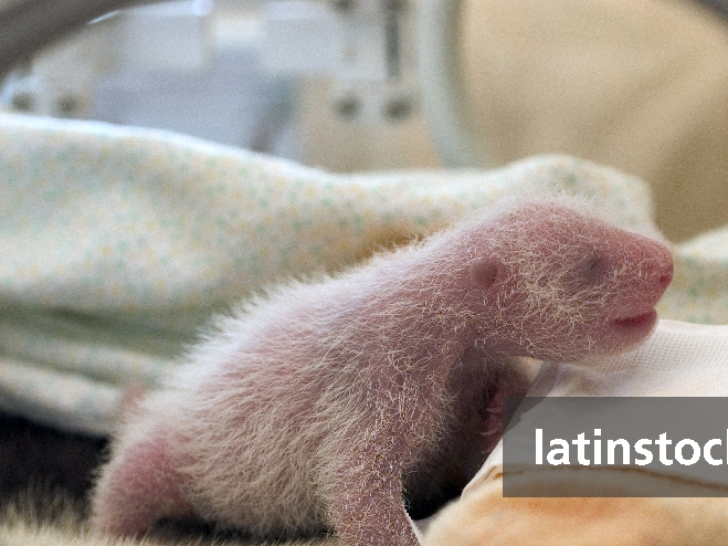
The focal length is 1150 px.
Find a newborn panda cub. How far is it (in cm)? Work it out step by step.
Location: (375, 379)
Opposite edges: (92, 521), (657, 242)
Size in the image = sqrt((657 - 92)**2 + (521 - 242)**2) = 630 px
True size ~ 16.1 cm
Depth = focal length * true size / size in the image = 1150 * 16.1 / 630 = 29.4 cm
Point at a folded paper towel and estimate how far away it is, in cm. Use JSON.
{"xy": [693, 377], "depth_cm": 28.1}
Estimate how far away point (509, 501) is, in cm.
25.2
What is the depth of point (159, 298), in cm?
38.8
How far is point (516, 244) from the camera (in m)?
0.286
